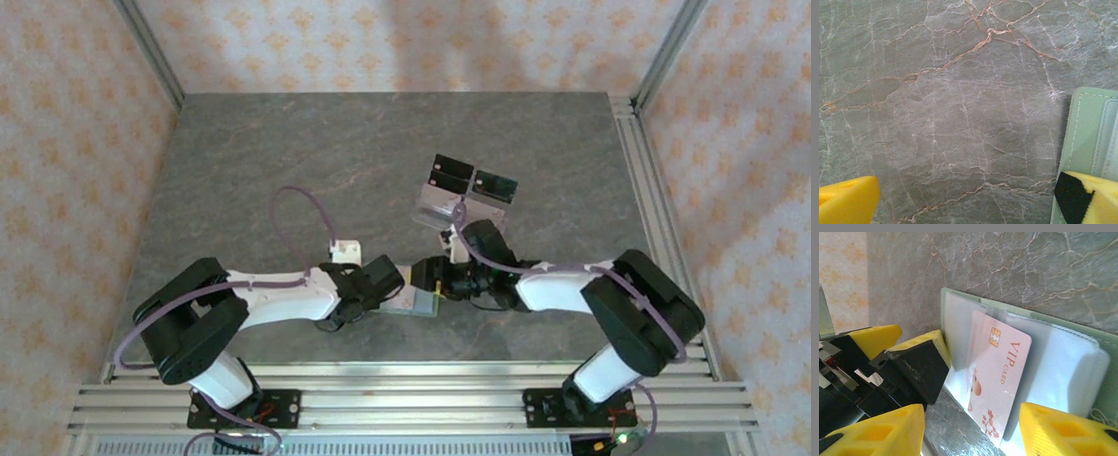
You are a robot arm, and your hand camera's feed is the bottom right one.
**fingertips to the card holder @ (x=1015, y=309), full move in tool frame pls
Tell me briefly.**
29 millimeters right, 40 millimeters up and 47 millimeters forward in the hand's frame.

